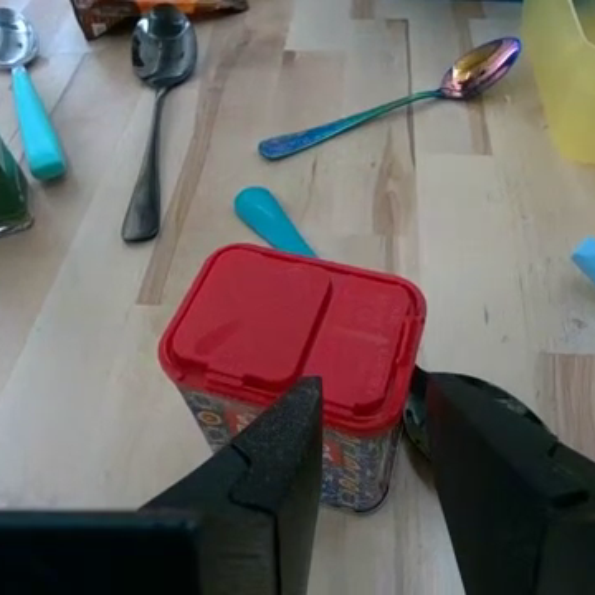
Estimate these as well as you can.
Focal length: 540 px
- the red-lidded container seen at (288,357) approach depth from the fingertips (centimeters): 2.5
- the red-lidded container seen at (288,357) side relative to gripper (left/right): left
